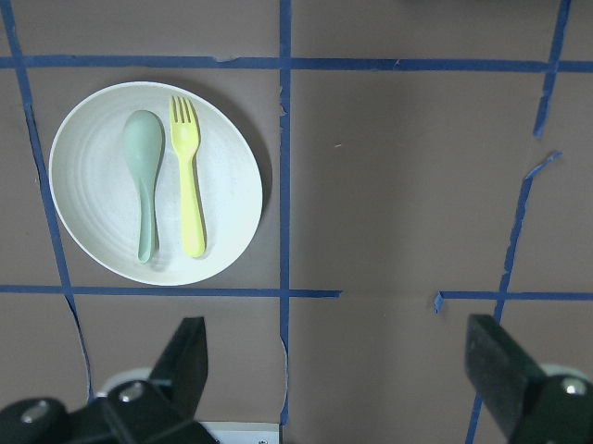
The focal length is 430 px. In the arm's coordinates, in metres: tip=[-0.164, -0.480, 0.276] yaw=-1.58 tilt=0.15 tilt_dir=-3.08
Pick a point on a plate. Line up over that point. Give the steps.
Plate: pixel (94, 191)
Spot straight below the gripper: (318, 159)
Gap right in the image ≈ -0.222 m
Gap up in the image ≈ -0.027 m
Image right, in the arm's axes = (cos(yaw), sin(yaw)) = (cos(-1.58), sin(-1.58)) = (-0.009, -1.000)
Image up, in the arm's axes = (-sin(yaw), cos(yaw)) = (1.000, -0.009)
Move = gap right × image right + gap up × image up = -0.222 × (-0.009, -1.000) + (-0.027) × (1.000, -0.009) = (-0.025, 0.222) m
New position = tip + move = (-0.164, -0.480) + (-0.025, 0.222) = (-0.189, -0.258) m
Length of the move = √((-0.025)² + 0.222²) = 0.223 m
Lined up before the move (within 0.02 m)? 0.223 ≥ 0.02, so no
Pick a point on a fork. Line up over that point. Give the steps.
Fork: pixel (182, 113)
Spot straight below the gripper: (318, 159)
Gap right in the image ≈ -0.123 m
Gap up in the image ≈ 0.048 m
Image right, in the arm's axes = (cos(yaw), sin(yaw)) = (cos(-1.58), sin(-1.58)) = (-0.009, -1.000)
Image up, in the arm's axes = (-sin(yaw), cos(yaw)) = (1.000, -0.009)
Move = gap right × image right + gap up × image up = -0.123 × (-0.009, -1.000) + 0.048 × (1.000, -0.009) = (0.049, 0.123) m
New position = tip + move = (-0.164, -0.480) + (0.049, 0.123) = (-0.115, -0.357) m
Length of the move = √(0.049² + 0.123²) = 0.132 m
Lined up before the move (within 0.02 m)? 0.132 ≥ 0.02, so no
